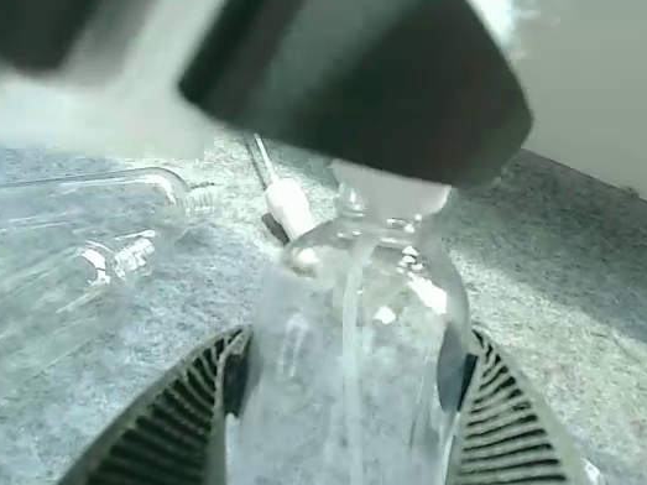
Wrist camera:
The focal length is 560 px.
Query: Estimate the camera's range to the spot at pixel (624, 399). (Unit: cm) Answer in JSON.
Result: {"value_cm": 27.2}
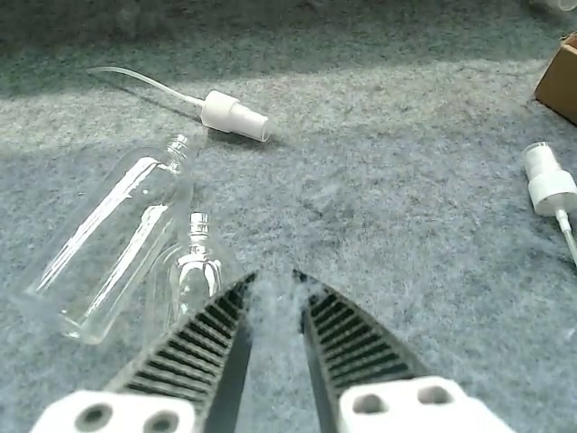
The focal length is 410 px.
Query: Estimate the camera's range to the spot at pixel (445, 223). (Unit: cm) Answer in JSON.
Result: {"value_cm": 22.9}
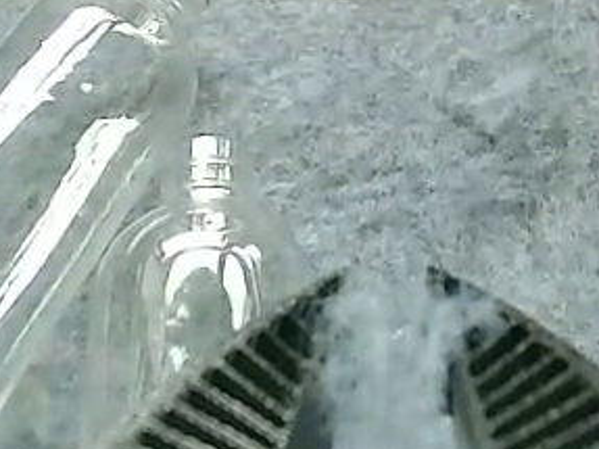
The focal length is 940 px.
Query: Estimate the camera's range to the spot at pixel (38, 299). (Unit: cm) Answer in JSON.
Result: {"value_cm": 19.4}
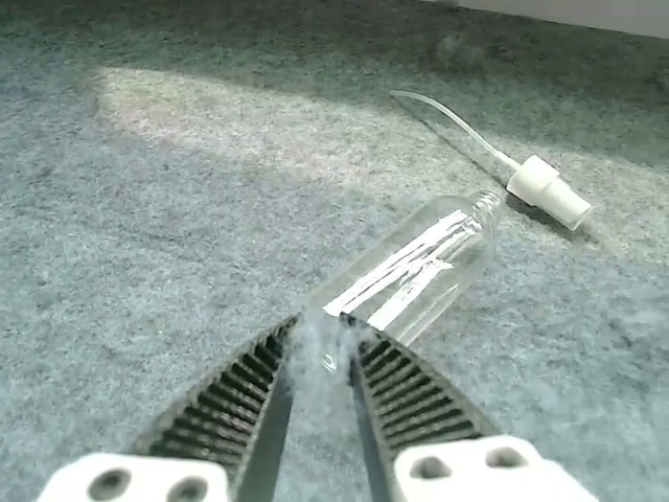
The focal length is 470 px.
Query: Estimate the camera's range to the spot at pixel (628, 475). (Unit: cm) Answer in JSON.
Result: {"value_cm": 17.9}
